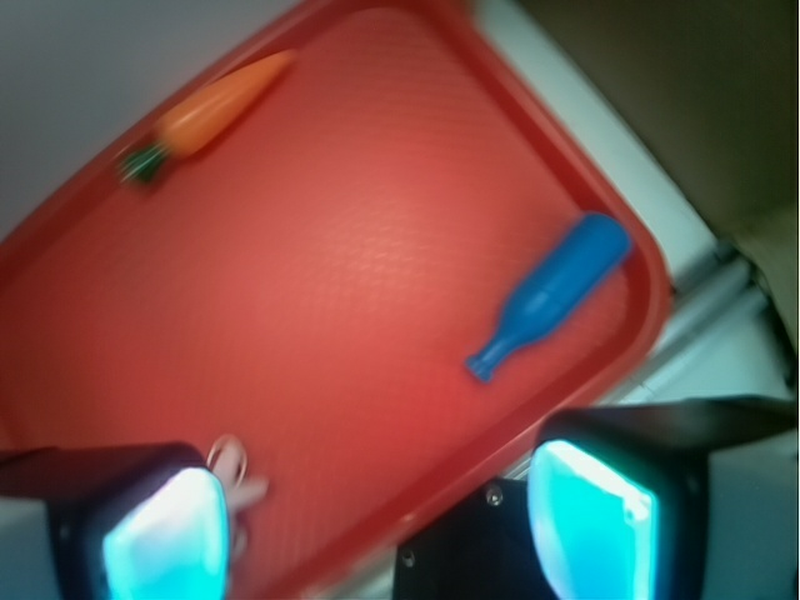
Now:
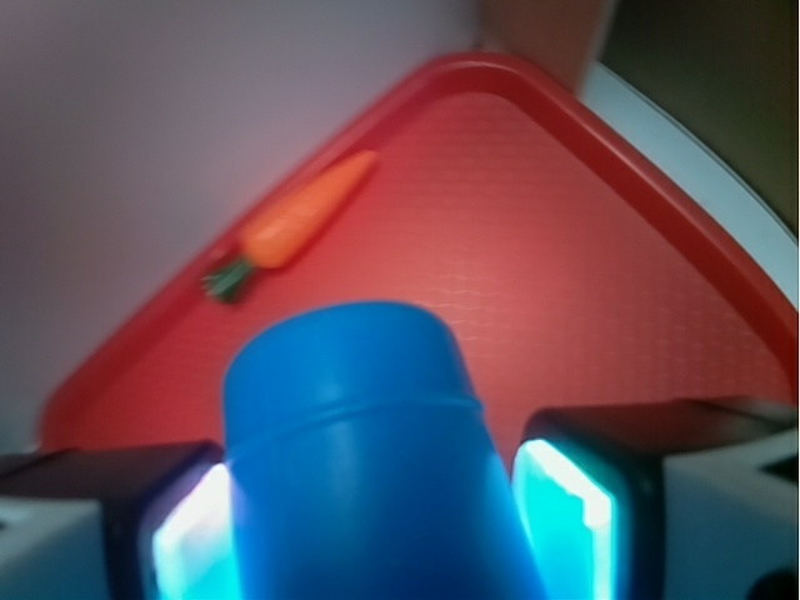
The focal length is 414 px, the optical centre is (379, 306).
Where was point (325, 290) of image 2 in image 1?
[237, 180]
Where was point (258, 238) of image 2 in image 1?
[175, 125]
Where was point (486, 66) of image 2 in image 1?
out of view
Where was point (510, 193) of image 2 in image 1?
[413, 101]
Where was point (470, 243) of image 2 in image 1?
[373, 143]
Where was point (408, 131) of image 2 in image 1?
[325, 37]
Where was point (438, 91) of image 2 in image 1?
[356, 2]
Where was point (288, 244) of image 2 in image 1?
[202, 133]
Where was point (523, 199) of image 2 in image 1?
[423, 107]
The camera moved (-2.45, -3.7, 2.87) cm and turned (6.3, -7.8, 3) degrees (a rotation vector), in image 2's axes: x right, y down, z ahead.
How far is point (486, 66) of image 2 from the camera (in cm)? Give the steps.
Match in image 1: out of view, so can't triangulate
Depth ≈ 24.7 cm
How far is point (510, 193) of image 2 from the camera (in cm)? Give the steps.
Match in image 1: (413, 101)
Lens distortion: small
With the camera's turn undone = (413, 101) rotated by (-6.3, 7.8, -3) degrees = (458, 149)
Parallax in x = 458 − 510 = -52 px
Pixels from centre = 458 − 379 = 79 px
Depth = (focal length × move right − pixels from centre × move ahead) ÷ parallax = (414 × (-2.45) − 79 × 2.87) ÷ (-52) = (-1014.3 − 226.73) ÷ (-52) = -1241.03 ÷ (-52) = 23.9 cm
